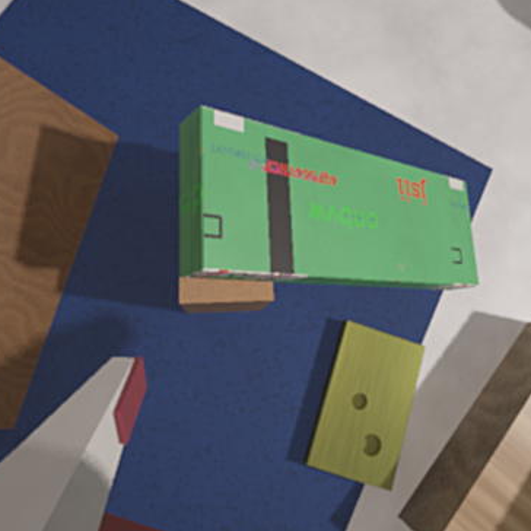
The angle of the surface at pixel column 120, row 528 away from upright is 0°.
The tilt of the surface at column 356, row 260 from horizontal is 29°.
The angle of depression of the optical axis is 79°.
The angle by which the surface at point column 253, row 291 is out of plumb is 90°.
